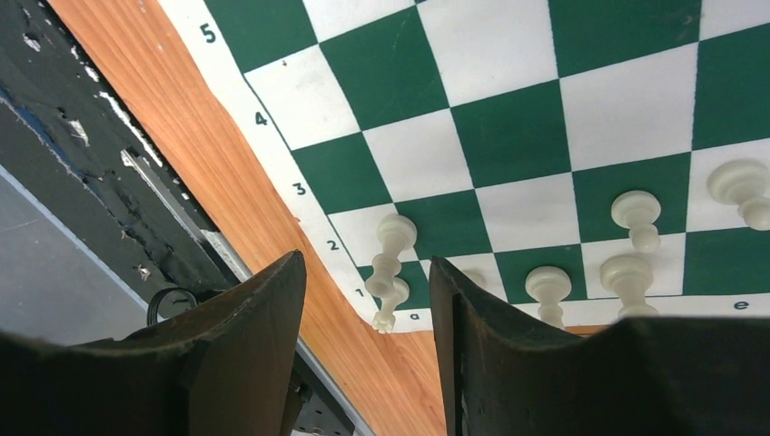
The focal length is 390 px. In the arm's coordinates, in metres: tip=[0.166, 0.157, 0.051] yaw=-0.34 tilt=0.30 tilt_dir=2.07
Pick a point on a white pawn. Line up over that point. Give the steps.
White pawn: pixel (635, 211)
Spot straight below the gripper: (387, 202)
Gap right in the image ~ 0.096 m
Gap up in the image ~ 0.017 m, after correcting for the viewing angle (in raw pixels, the point is below the landing spot)
Image right, in the arm's axes = (cos(yaw), sin(yaw)) = (cos(-0.34), sin(-0.34)) = (0.943, -0.333)
Image up, in the arm's axes = (-sin(yaw), cos(yaw)) = (0.333, 0.943)
Move = gap right * image right + gap up * image up = 0.096 * (0.943, -0.333) + 0.017 * (0.333, 0.943) = (0.096, -0.016) m
Target = tip + move = (0.166, 0.157) + (0.096, -0.016) = (0.262, 0.141) m
Distance to move = sqrt(0.096**2 + (-0.016)**2) = 0.097 m
Already lined up (within 0.02 m)? 0.097 >= 0.02, so no
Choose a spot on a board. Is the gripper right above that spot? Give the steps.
Board: pixel (474, 115)
Spot straight below the gripper: (387, 202)
Gap right in the image ~ 0.032 m
Gap up in the image ~ 0.046 m
Image right, in the arm's axes = (cos(yaw), sin(yaw)) = (cos(-0.34), sin(-0.34)) = (0.943, -0.333)
Image up, in the arm's axes = (-sin(yaw), cos(yaw)) = (0.333, 0.943)
Move = gap right * image right + gap up * image up = 0.032 * (0.943, -0.333) + 0.046 * (0.333, 0.943) = (0.045, 0.033) m
Target = tip + move = (0.166, 0.157) + (0.045, 0.033) = (0.211, 0.190) m
Distance to move = sqrt(0.045**2 + 0.033**2) = 0.056 m
Lined up (within 0.02 m)? 0.056 >= 0.02, so no
